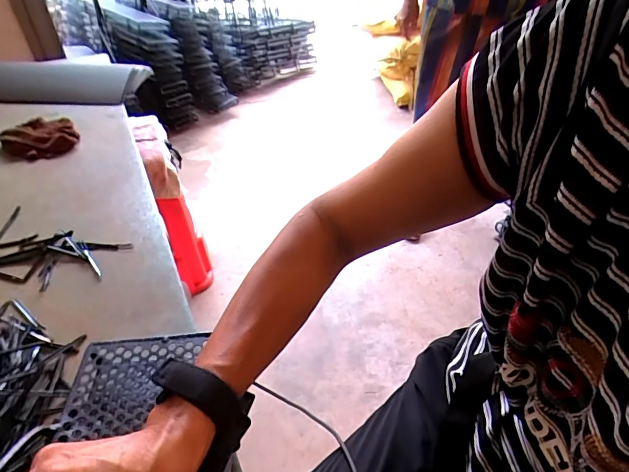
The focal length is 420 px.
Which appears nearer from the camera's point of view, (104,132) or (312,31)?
(104,132)

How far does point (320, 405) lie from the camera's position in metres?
1.042

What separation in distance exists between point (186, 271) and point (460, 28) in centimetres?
108.0

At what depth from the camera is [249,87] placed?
6.881 ft

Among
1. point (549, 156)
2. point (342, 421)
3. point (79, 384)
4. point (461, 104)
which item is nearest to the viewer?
point (549, 156)

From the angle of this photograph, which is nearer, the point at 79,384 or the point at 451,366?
the point at 79,384

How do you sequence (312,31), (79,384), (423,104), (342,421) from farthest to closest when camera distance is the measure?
1. (312,31)
2. (423,104)
3. (342,421)
4. (79,384)

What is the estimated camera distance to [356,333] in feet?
3.980

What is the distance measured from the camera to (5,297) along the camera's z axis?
584 mm

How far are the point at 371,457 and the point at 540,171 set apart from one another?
366 mm

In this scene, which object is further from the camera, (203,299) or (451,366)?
(203,299)

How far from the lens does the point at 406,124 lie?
2139 mm

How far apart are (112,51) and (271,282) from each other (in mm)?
1732

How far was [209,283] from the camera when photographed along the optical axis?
130.9 centimetres

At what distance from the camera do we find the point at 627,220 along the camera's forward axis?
0.211 metres

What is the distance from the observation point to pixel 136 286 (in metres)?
0.610

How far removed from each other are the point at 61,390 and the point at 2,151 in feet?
1.957

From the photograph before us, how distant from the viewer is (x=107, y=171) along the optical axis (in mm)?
818

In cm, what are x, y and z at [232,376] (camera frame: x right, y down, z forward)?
(-5.8, 10.0, 29.8)

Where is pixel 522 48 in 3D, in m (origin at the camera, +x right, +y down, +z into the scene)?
(0.118, -0.106, 0.239)

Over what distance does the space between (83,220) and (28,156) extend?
23.0cm

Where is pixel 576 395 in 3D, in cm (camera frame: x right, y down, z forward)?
(16.2, 9.9, 25.9)

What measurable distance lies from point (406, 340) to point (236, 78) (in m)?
1.441
